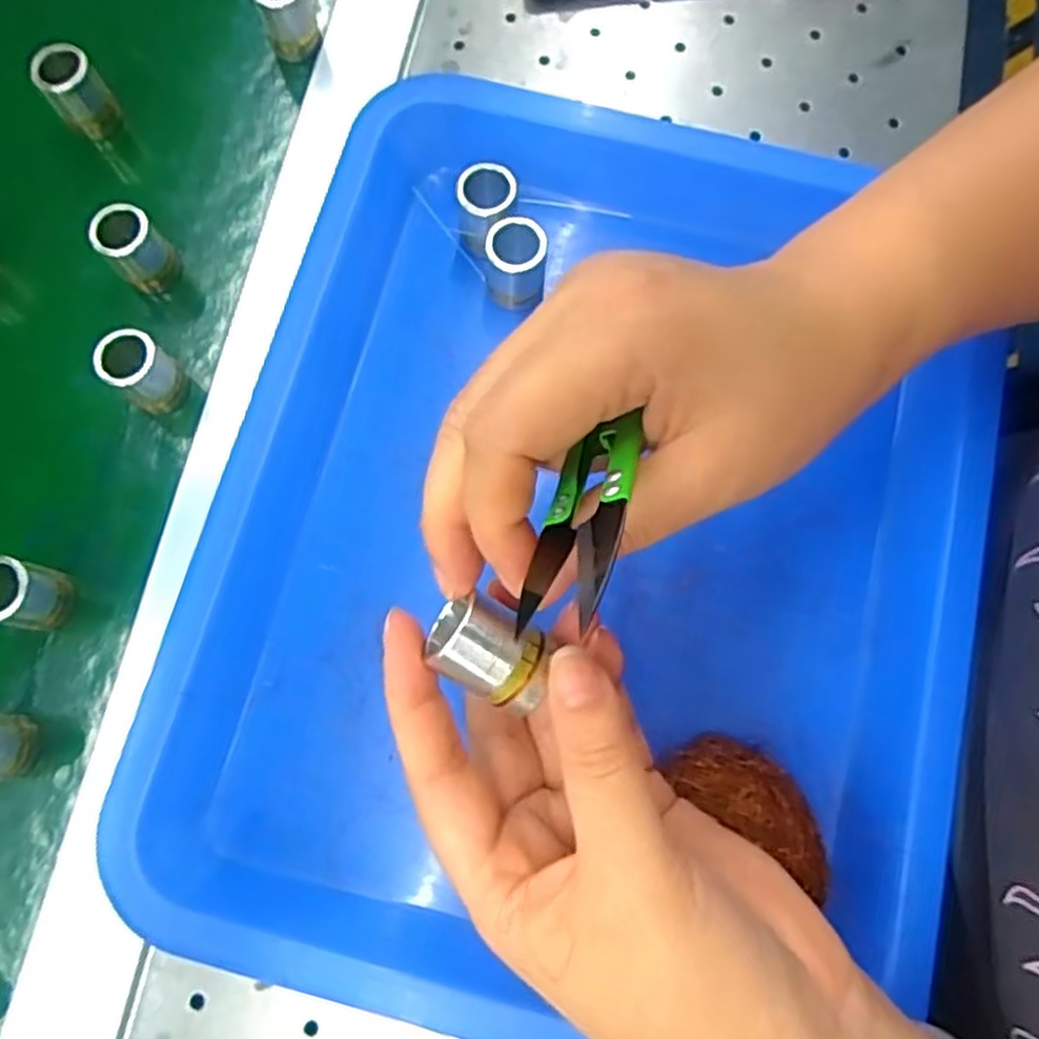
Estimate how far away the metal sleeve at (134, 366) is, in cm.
29.7
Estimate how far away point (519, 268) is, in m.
0.28
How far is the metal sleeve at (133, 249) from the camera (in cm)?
31.0
